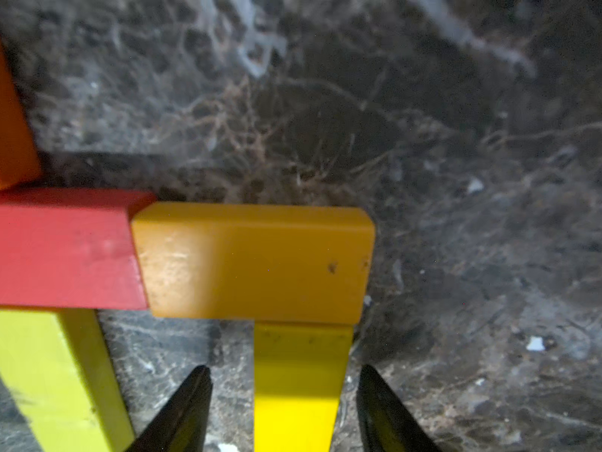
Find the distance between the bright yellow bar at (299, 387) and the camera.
82 mm

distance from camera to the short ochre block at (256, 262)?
67 mm

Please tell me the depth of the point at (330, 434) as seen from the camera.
92 mm

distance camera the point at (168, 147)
67 mm

